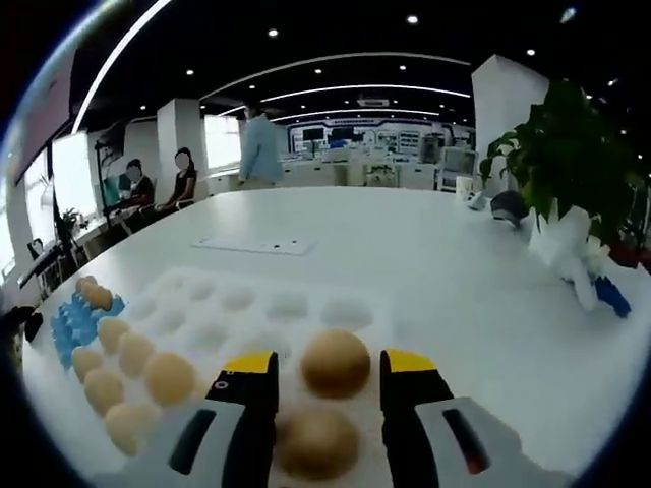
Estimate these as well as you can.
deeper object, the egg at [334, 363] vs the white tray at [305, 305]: white tray
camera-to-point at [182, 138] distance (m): 3.12
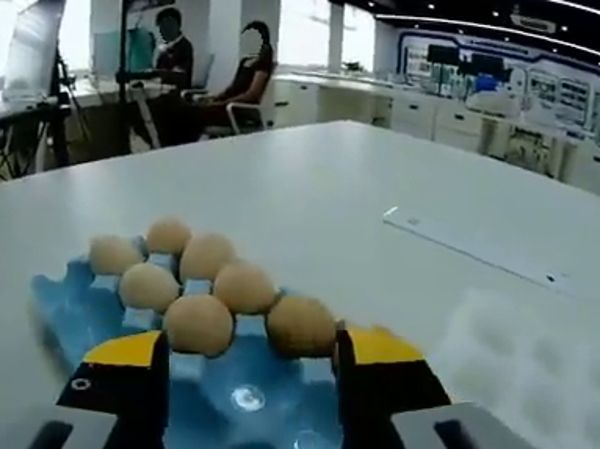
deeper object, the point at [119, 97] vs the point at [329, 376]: point at [119, 97]
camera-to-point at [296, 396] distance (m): 0.16
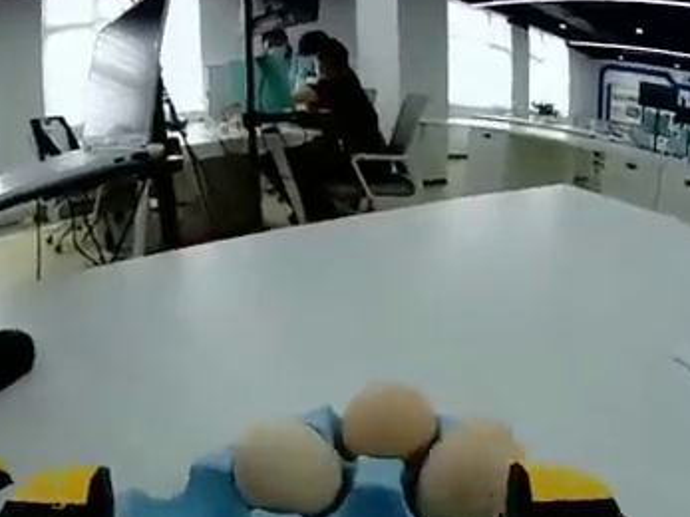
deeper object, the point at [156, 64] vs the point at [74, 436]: point at [156, 64]
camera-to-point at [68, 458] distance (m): 0.18
